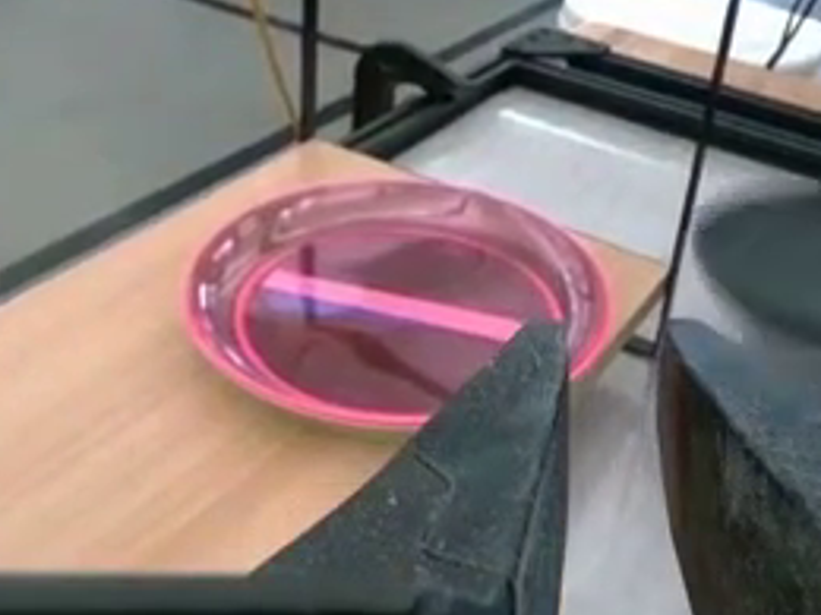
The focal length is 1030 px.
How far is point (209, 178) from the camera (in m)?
2.247
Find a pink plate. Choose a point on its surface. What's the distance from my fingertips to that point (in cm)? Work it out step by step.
Where the fingertips would meet: at (617, 381), depth ≈ 11.0 cm
Pink plate: at (364, 288), depth ≈ 40.1 cm
Forward = object depth - fingertip depth = 40.1 - 11.0 = 29.1 cm
Right of the fingertips ≈ -7.2 cm
Down from the fingertips ≈ 1.5 cm
Total distance = √(forward² + right² + down²) = √(29.1² + (-7.2)² + 1.5²) = 30.0 cm
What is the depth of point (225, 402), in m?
0.347
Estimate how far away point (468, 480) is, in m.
0.070
